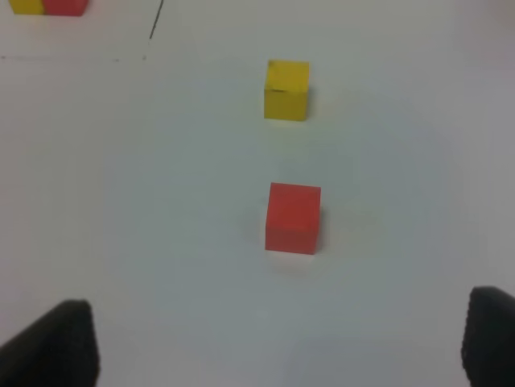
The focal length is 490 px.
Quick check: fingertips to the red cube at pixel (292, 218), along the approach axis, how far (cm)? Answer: Looks like 23.5 cm.
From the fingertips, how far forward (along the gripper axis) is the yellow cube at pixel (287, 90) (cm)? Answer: About 35.3 cm along the axis.
